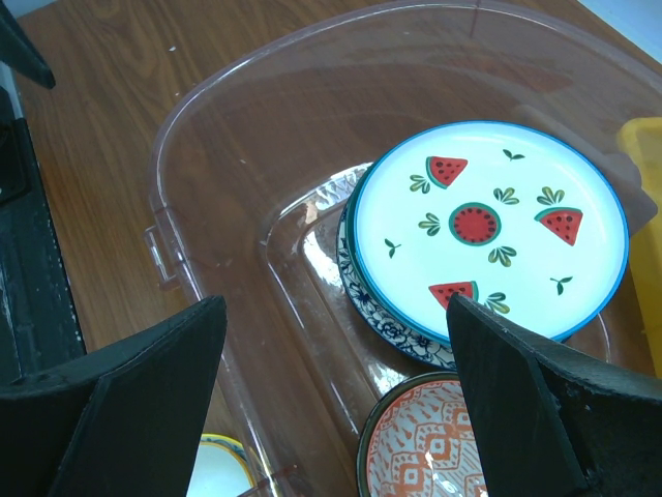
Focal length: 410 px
Do the jaws appear to the right of the fruit-marked plate at x=490, y=212? True or false? False
Need to move the gripper toward the plastic bin at x=261, y=155 — which way sideways should it go? left
Does pushing the gripper 80mm ahead make its fingertips undershoot the fruit-marked plate at x=490, y=212? True or false? True
